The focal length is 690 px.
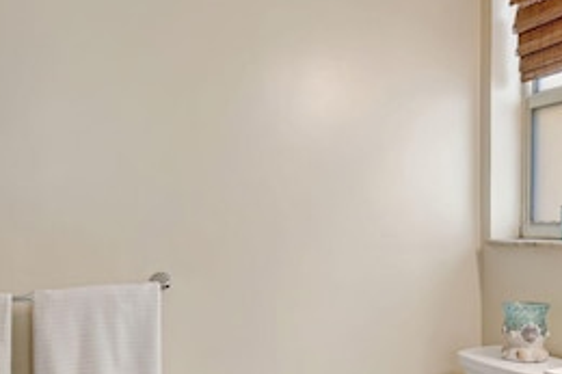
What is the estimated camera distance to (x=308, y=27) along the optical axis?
84.2 inches

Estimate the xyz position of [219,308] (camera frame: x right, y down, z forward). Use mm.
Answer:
(-165, 347, 1983)

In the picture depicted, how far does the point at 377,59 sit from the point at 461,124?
0.38 m

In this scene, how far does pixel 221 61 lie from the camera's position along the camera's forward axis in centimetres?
204

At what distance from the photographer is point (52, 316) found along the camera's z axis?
1774 millimetres

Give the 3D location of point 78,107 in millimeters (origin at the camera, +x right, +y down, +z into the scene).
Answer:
(-494, -193, 1914)

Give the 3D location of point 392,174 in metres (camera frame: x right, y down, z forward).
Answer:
(0.36, -0.04, 2.21)

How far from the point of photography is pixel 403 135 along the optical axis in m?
2.23

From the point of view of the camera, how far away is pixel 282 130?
2087mm

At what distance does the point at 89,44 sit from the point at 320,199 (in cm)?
74

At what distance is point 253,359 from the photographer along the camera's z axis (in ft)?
6.57

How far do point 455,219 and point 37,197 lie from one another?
4.12 feet

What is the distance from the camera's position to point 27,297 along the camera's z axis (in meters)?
1.81

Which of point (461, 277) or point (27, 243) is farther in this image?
point (461, 277)

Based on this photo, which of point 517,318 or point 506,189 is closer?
point 517,318

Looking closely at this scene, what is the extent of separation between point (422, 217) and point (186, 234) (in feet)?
2.51

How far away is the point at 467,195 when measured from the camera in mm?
2315

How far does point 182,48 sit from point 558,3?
1.15 metres

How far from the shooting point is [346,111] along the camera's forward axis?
7.10 feet

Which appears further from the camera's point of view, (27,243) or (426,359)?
(426,359)

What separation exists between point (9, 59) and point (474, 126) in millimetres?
1398
